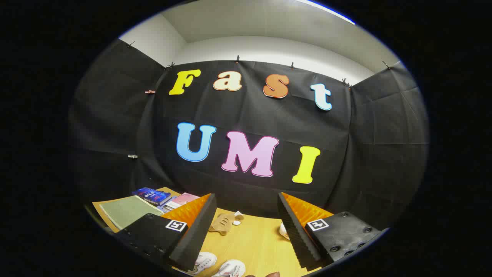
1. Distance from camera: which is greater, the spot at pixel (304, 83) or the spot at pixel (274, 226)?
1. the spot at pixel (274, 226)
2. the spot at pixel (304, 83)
2
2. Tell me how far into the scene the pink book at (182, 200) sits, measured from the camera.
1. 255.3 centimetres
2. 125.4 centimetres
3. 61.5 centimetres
3
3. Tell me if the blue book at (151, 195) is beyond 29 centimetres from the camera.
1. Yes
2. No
1
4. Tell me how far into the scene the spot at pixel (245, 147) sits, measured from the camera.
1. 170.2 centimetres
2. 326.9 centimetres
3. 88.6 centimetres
3
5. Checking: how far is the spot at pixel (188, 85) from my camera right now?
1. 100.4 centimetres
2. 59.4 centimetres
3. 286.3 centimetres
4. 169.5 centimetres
1
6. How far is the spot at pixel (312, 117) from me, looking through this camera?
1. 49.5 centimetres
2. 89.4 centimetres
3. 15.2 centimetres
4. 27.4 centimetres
2
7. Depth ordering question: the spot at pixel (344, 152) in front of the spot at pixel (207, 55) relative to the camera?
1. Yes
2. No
1
